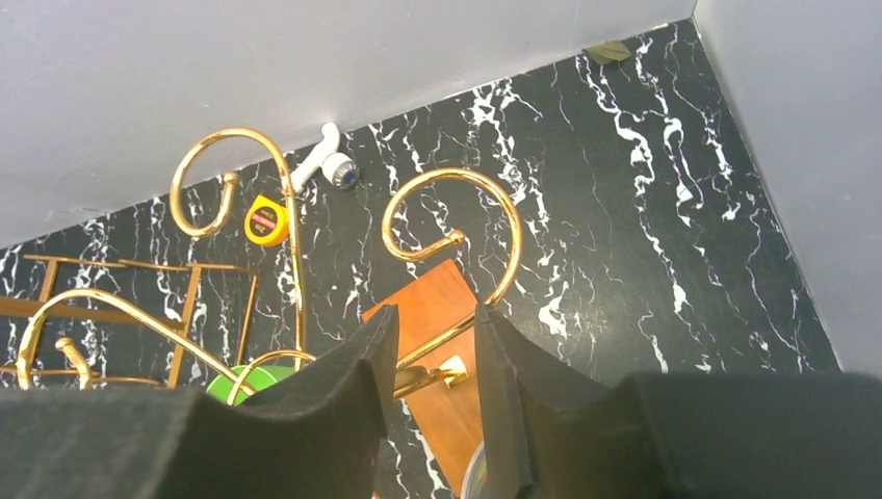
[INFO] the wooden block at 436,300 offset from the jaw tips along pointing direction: 194 millimetres
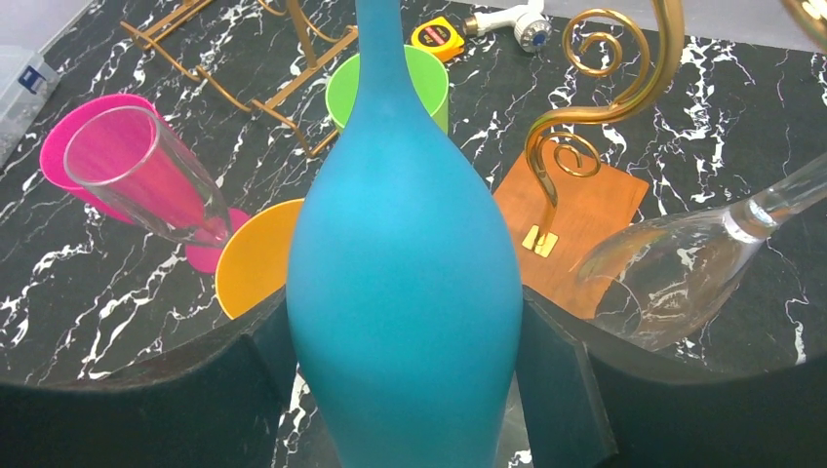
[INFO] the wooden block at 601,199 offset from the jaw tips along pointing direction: 197 millimetres
